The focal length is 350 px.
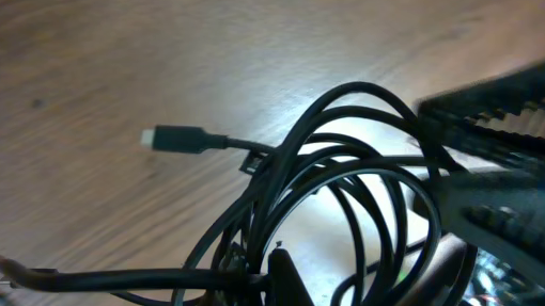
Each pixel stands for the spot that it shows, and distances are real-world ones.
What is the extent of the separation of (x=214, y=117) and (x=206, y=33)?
2.34 inches

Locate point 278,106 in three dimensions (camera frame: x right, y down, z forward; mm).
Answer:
(5, -38, 281)

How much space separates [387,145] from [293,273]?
1.034 feet

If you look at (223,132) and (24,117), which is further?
(223,132)

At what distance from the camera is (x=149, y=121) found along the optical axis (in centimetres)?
22.8

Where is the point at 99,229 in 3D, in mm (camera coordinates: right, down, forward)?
(-115, 51, 229)

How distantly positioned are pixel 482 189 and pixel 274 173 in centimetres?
6.1

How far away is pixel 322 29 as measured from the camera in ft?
0.939

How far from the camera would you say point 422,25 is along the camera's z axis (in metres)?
0.353

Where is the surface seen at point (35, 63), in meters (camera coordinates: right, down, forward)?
(-0.131, -0.050, 0.187)

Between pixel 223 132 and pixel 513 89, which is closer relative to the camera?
pixel 513 89

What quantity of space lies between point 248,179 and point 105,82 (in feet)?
0.426

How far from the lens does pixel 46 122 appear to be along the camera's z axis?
197 millimetres

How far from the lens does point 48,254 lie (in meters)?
0.215

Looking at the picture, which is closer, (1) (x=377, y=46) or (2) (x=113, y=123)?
(2) (x=113, y=123)

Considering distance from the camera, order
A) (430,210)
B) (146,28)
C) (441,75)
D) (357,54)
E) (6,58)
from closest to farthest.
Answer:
(430,210) < (6,58) < (146,28) < (357,54) < (441,75)

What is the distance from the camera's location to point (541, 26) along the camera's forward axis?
49.1 cm

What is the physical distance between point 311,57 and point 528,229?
213mm

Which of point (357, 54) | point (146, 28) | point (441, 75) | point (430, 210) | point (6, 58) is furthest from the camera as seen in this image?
point (441, 75)

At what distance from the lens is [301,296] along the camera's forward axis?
6.9 centimetres

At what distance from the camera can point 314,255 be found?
351 millimetres

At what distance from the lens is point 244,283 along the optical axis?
0.243 ft

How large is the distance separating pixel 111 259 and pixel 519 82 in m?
0.250
